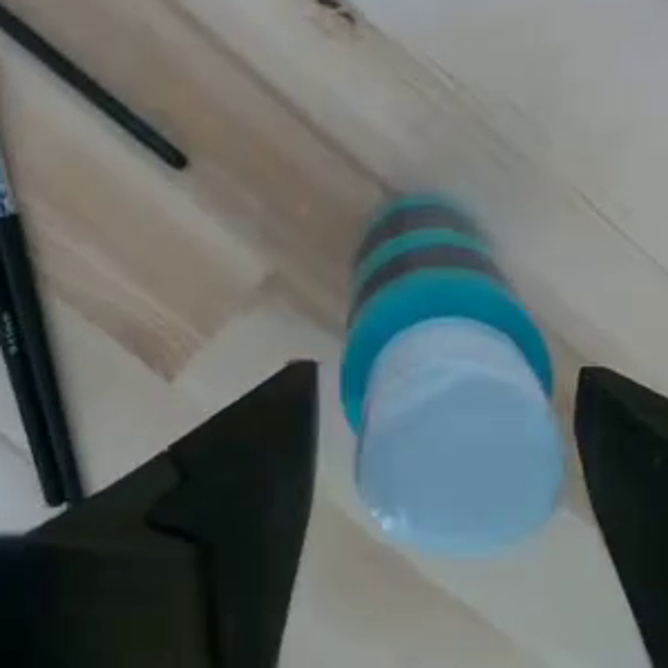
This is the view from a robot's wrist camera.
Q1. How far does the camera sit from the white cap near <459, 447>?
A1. 8.9 cm

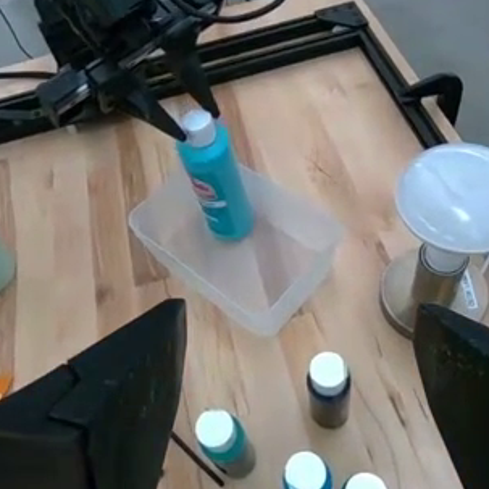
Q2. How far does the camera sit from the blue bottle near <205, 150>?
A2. 45.6 cm

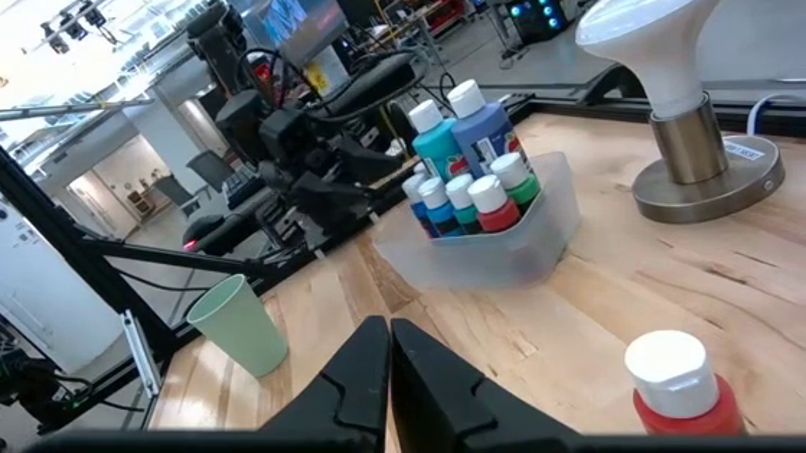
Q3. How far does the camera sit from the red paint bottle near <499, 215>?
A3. 39.2 cm

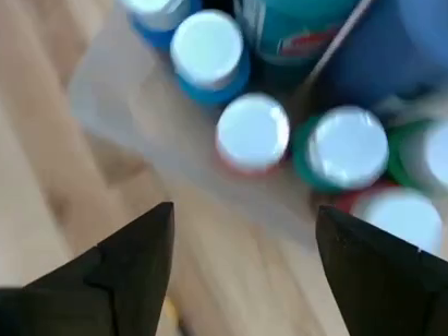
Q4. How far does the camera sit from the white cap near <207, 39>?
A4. 13.4 cm

